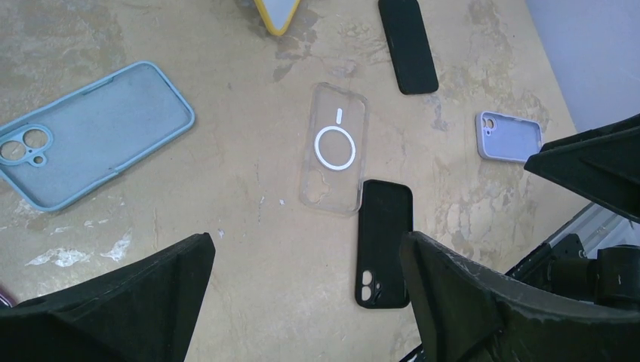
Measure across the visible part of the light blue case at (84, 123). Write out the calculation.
True size ~ 7.9 cm
Edges: (67, 95), (116, 175)
Apparent size = sqrt((116 - 67)**2 + (175 - 95)**2) = 94 px
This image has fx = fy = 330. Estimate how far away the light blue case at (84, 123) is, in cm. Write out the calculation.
Depth = focal length * true size / apparent size = 330 * 7.9 / 94 = 27.7 cm
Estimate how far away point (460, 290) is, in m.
0.09
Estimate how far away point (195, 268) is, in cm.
12.8
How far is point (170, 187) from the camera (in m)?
0.31
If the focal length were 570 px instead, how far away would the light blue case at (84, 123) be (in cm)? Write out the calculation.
Depth = focal length * true size / apparent size = 570 * 7.9 / 94 = 47.9 cm
